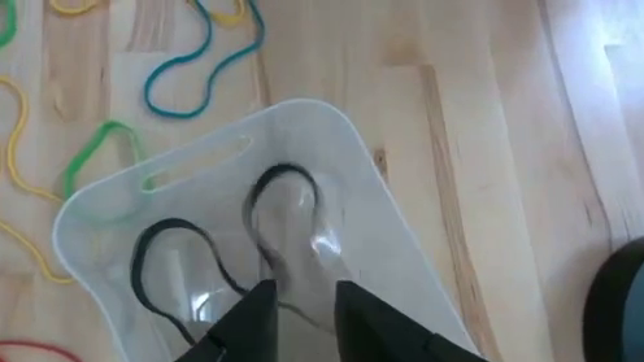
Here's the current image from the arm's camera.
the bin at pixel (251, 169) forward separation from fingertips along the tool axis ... 6.6 inches
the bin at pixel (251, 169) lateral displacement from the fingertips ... 1.0 inches to the left
